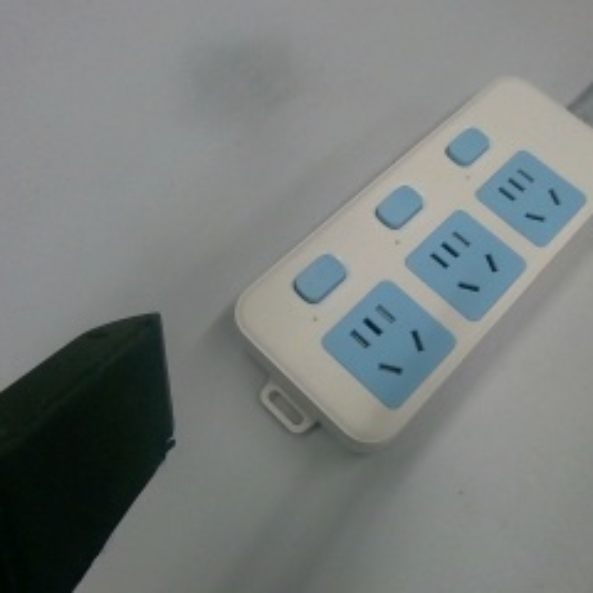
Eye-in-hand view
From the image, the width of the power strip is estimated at 0.070 m.
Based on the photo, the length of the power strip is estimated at 0.174 m.
